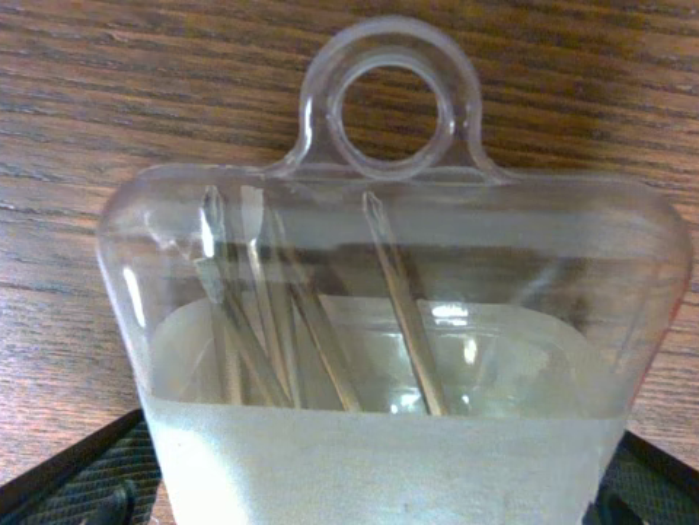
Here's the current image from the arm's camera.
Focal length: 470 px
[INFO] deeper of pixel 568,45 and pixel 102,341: pixel 102,341
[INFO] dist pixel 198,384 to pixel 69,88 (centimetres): 5.3
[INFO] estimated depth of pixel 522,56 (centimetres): 7.3
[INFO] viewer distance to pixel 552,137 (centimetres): 7.8
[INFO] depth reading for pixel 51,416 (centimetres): 10.3
